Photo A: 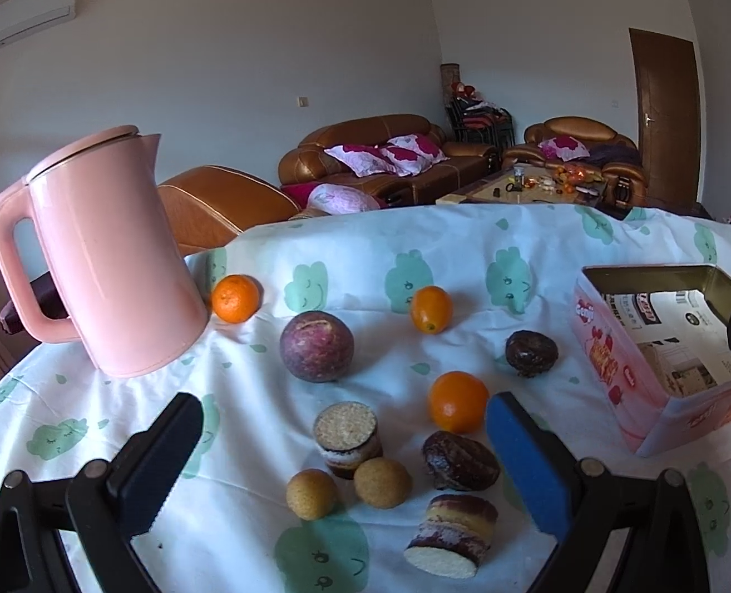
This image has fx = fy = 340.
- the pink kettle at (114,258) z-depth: 22.5 cm
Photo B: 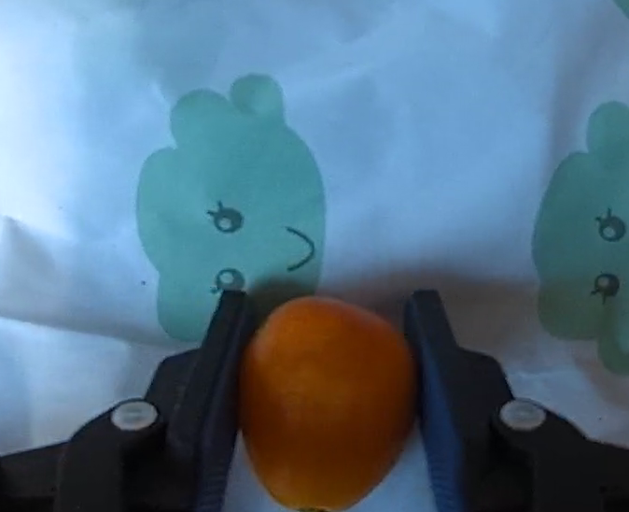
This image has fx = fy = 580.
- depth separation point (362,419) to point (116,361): 2.8 cm
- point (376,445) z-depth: 9.6 cm
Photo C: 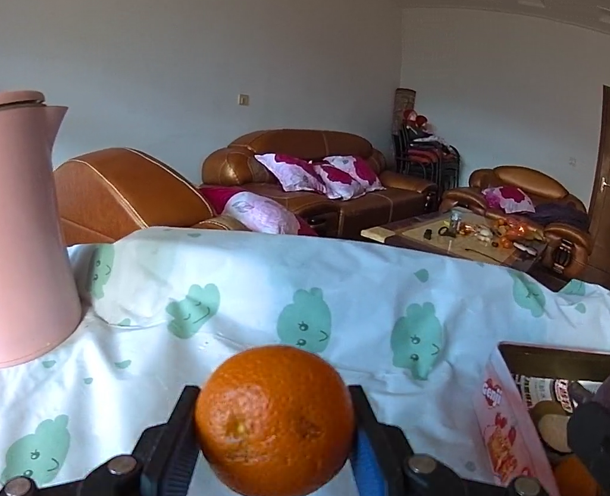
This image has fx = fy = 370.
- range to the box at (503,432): 17.6 cm
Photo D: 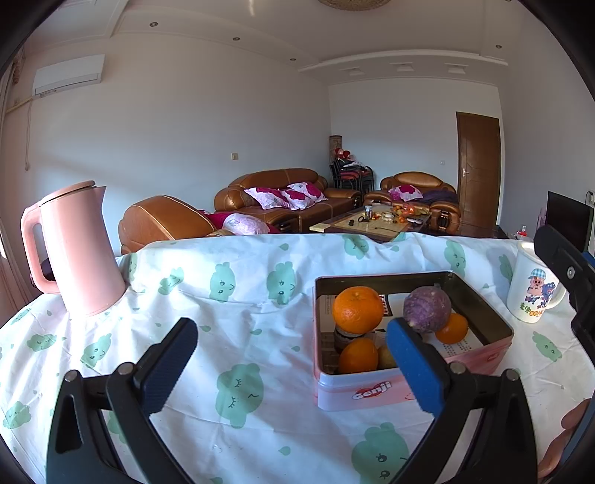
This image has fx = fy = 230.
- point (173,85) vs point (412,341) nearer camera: Point (412,341)
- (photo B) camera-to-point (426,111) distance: 11.8 cm
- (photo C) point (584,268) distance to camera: 255.4 cm
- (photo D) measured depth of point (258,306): 29.9 cm
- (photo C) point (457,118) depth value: 402.9 cm
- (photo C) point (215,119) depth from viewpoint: 257.5 cm
